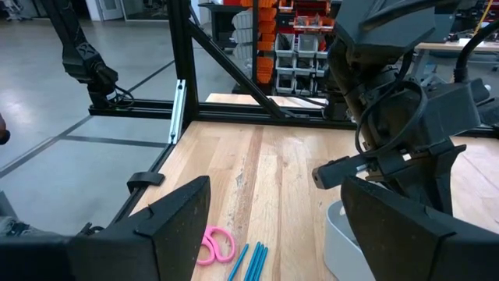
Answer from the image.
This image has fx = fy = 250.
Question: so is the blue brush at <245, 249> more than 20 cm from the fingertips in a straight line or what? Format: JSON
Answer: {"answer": true}

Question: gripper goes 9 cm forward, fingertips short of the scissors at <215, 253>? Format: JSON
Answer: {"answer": true}

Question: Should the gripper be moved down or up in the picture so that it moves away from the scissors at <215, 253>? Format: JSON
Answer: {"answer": "up"}

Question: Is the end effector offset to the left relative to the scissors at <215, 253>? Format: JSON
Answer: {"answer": false}

